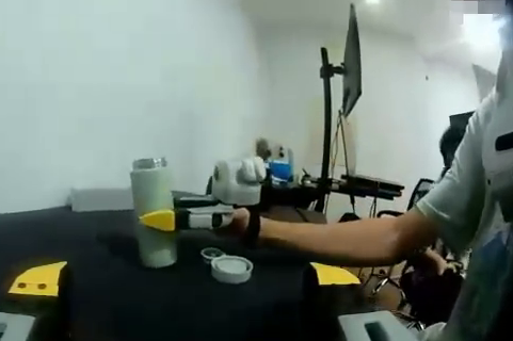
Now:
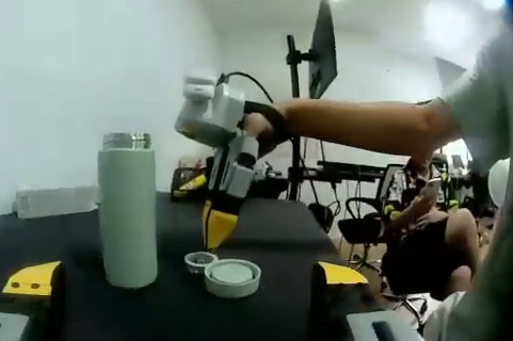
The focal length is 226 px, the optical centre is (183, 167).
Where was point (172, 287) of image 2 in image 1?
[182, 272]
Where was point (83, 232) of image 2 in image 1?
[124, 226]
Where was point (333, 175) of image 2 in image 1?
[353, 189]
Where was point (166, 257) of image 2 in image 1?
[185, 251]
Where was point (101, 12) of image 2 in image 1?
[143, 27]
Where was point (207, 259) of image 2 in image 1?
[217, 254]
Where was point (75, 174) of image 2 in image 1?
[119, 175]
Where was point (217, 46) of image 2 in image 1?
[259, 51]
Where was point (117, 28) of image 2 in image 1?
[159, 41]
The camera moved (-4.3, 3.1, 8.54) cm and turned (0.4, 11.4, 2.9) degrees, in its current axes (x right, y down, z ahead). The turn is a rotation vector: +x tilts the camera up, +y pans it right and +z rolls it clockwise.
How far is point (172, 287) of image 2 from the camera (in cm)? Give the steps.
Same point in image 1: (182, 272)
Lens distortion: too large to triangulate
Estimated depth ~ 21.9 cm
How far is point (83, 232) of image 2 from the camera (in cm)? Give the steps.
Same point in image 1: (124, 226)
Lens distortion: too large to triangulate
Estimated depth ~ 36.7 cm
